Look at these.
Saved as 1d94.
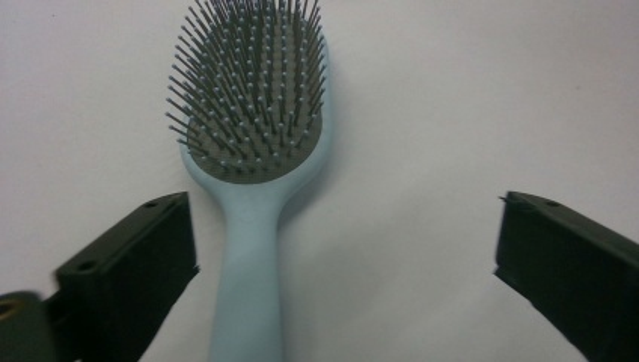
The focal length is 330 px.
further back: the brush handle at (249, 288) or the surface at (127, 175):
the surface at (127, 175)
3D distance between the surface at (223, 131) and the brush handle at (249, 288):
60 millimeters
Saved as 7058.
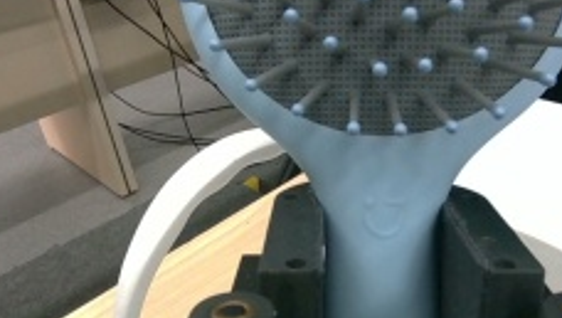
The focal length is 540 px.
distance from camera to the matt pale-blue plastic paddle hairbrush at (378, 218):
90 millimeters
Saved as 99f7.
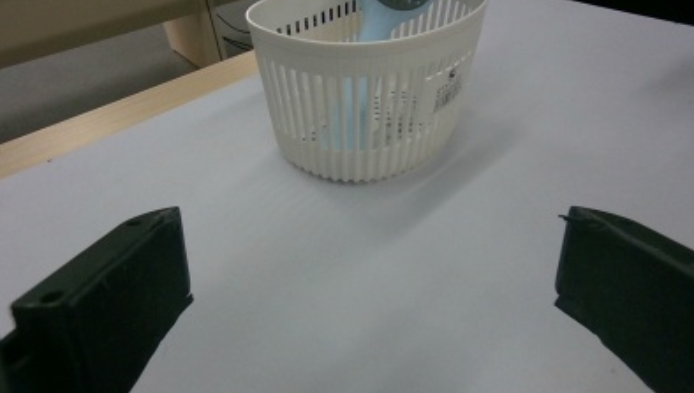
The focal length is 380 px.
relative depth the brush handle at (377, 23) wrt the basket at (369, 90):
51 millimeters
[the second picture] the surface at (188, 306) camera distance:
337 millimeters
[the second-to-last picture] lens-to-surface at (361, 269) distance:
91 millimeters
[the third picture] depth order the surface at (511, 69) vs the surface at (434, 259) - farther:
the surface at (511, 69)
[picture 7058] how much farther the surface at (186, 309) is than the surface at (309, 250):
255 millimeters
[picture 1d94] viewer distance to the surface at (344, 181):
157 millimeters
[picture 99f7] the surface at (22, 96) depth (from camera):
1733 millimeters
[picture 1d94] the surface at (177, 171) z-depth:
163 millimeters
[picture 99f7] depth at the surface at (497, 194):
258 millimeters
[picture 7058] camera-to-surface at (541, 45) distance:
82 millimeters
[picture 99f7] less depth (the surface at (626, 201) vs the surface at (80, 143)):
the surface at (626, 201)
